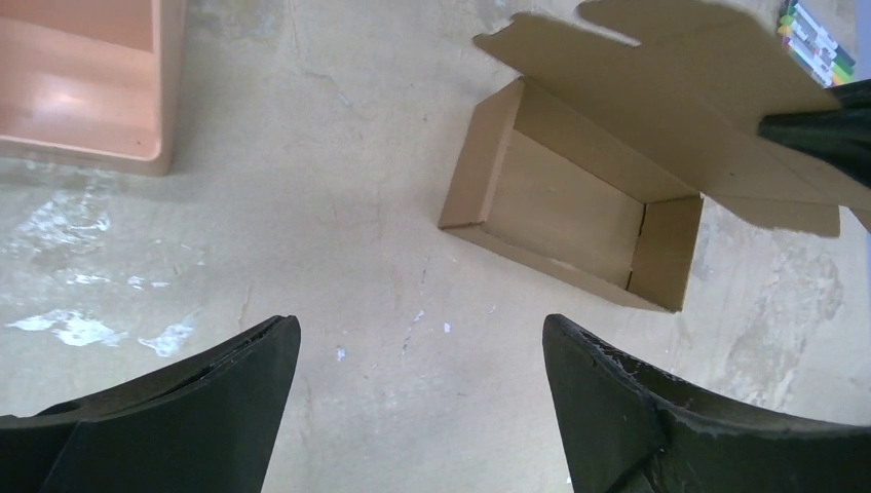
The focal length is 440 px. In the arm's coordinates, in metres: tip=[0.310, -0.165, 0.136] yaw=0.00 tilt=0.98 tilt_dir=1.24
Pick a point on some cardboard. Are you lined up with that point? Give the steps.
Cardboard: pixel (615, 134)
Going straight down, the gripper lands at: (333, 306)
Error right in the picture ≈ 0.160 m
Error up in the picture ≈ 0.109 m
Picture right, in the arm's axes = (cos(yaw), sin(yaw)) = (cos(0.00), sin(0.00)) = (1.000, 0.000)
Picture up, in the arm's axes = (-sin(yaw), cos(yaw)) = (0.000, 1.000)
Move = error right · picture right + error up · picture up = 0.160 · (1.000, 0.000) + 0.109 · (0.000, 1.000) = (0.160, 0.109) m
New position = tip + move = (0.310, -0.165) + (0.160, 0.109) = (0.470, -0.056) m
Distance to move = √(0.160² + 0.109²) = 0.194 m
Lined up (within 0.02 m)? 0.194 ≥ 0.02, so no
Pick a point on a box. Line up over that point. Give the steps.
Box: pixel (91, 50)
Going straight down, the gripper lands at: (333, 306)
Error right in the picture ≈ -0.119 m
Error up in the picture ≈ 0.122 m
Picture right, in the arm's axes = (cos(yaw), sin(yaw)) = (cos(0.00), sin(0.00)) = (1.000, 0.000)
Picture up, in the arm's axes = (-sin(yaw), cos(yaw)) = (0.000, 1.000)
Move = error right · picture right + error up · picture up = -0.119 · (1.000, 0.000) + 0.122 · (0.000, 1.000) = (-0.119, 0.122) m
New position = tip + move = (0.310, -0.165) + (-0.119, 0.122) = (0.191, -0.043) m
Distance to move = √((-0.119)² + 0.122²) = 0.170 m
Already lined up (within 0.02 m)? 0.170 ≥ 0.02, so no
